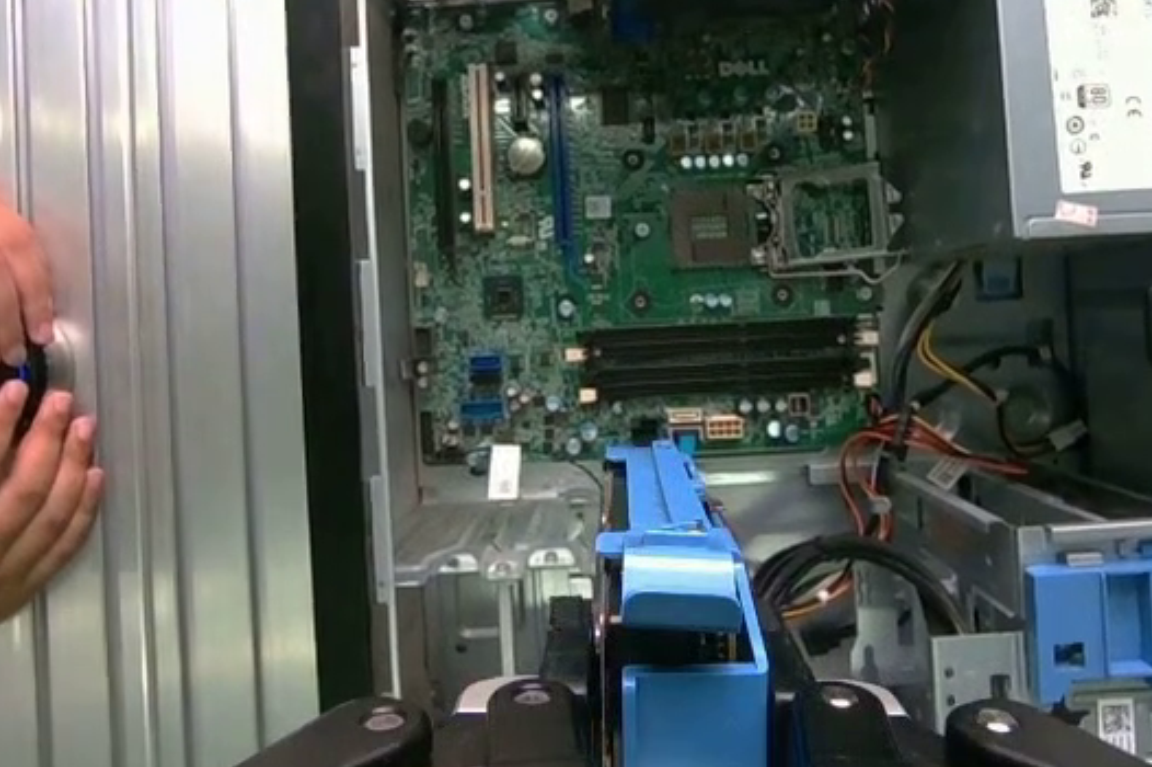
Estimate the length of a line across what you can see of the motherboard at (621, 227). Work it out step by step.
Real size ≈ 24.6 cm
Edges: (410, 238), (889, 215)
Size in pixels = √((889 - 410)² + (238 - 215)²) = 480 px
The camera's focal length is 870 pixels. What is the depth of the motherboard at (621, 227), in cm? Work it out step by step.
Distance = focal length × real size / size in pixels = 870 × 24.6 / 480 = 44.6 cm
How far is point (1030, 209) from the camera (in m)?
0.317
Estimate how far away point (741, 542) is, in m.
0.465
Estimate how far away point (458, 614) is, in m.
0.465
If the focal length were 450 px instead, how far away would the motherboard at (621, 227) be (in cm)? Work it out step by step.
Distance = focal length × real size / size in pixels = 450 × 24.6 / 480 = 23.1 cm
